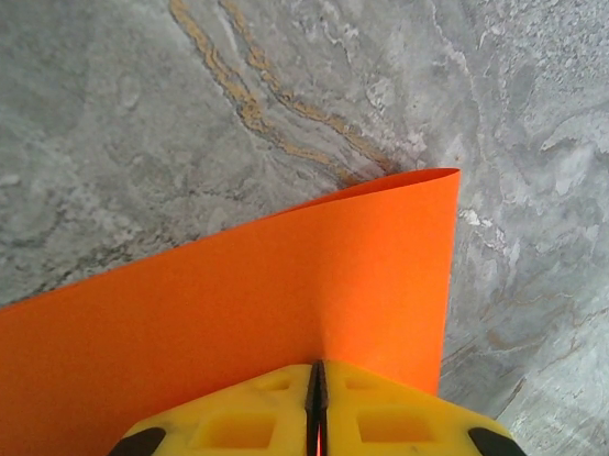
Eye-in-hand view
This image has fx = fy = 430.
How much should the hand move up or down, in its own frame, to line up with the creased bright orange paper sheet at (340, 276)? Answer in a sentence.
Answer:
Offset is 0.025 m up.
how much do we shift the wrist sideways to center the fingers on the creased bright orange paper sheet
Tell me briefly.
Answer:
Maybe 0.005 m right.
